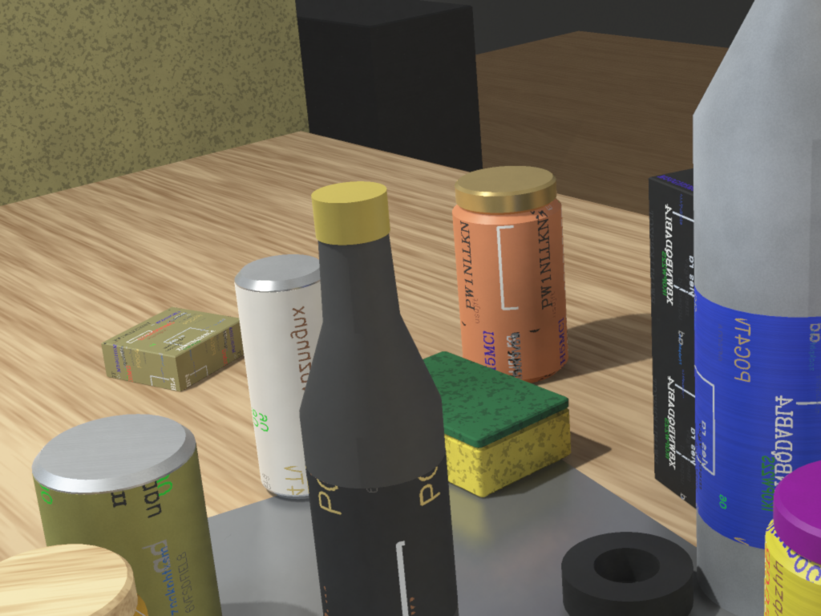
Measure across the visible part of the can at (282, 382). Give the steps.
Physical size ≈ 13.9 cm
Opposite edges: (275, 255), (290, 498)
Size in pixels = √((290 - 275)² + (498 - 255)²) = 243 px
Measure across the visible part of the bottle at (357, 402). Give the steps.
Physical size ≈ 5.8 cm
Opposite edges: (300, 407), (440, 395)
Size in pixels = √((440 - 300)² + (407 - 395)²) = 141 px
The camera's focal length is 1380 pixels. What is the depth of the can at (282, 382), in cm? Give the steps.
Distance from the camera = focal length · physical size / size in pixels = 1380 · 13.9 / 243 = 78.9 cm
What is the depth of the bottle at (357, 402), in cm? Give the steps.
Distance from the camera = focal length · physical size / size in pixels = 1380 · 5.8 / 141 = 56.8 cm
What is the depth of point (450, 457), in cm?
78.9
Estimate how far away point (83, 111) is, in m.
1.490
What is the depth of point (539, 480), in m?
0.794
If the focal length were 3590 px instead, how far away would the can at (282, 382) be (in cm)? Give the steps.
Distance from the camera = focal length · physical size / size in pixels = 3590 · 13.9 / 243 = 205.4 cm
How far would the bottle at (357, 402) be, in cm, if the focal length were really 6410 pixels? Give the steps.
Distance from the camera = focal length · physical size / size in pixels = 6410 · 5.8 / 141 = 263.7 cm
